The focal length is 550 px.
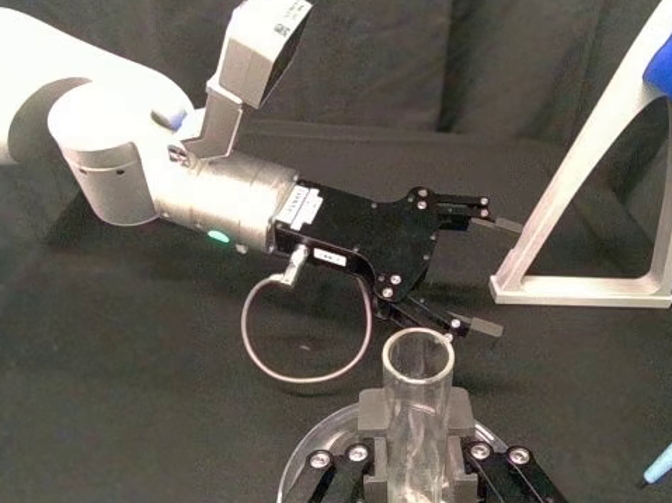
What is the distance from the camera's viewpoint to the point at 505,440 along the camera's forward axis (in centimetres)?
37.0

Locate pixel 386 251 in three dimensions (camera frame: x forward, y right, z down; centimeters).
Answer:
(33.2, 3.1, 0.0)

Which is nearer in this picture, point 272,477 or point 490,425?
point 272,477

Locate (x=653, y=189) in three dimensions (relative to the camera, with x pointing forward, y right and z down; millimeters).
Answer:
(796, 478, -93)

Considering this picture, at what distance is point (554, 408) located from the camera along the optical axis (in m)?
0.394

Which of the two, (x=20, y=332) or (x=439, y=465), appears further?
(x=20, y=332)

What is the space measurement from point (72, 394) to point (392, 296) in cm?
22.6

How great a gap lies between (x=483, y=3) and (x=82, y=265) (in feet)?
1.810

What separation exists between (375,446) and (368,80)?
65.9cm

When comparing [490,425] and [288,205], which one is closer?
[288,205]

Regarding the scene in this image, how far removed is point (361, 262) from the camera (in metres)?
0.334

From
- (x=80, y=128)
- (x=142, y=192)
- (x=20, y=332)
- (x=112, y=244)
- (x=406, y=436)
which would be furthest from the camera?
(x=112, y=244)

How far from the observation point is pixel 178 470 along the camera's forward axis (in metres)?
0.338

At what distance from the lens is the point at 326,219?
0.344 metres

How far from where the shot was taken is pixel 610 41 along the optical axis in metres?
0.677

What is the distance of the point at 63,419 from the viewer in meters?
0.362

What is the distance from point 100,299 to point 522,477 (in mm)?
397

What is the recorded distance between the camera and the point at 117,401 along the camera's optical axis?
37.5 cm

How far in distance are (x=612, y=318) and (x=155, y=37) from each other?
2.123 feet

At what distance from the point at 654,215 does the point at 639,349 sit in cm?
46.2

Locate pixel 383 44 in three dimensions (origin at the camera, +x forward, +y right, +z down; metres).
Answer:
(0.706, 0.062, -0.271)

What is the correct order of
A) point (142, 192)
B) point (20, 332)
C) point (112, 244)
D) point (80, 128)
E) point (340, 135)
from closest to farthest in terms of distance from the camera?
point (80, 128)
point (142, 192)
point (20, 332)
point (112, 244)
point (340, 135)

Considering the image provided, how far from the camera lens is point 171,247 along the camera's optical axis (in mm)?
513
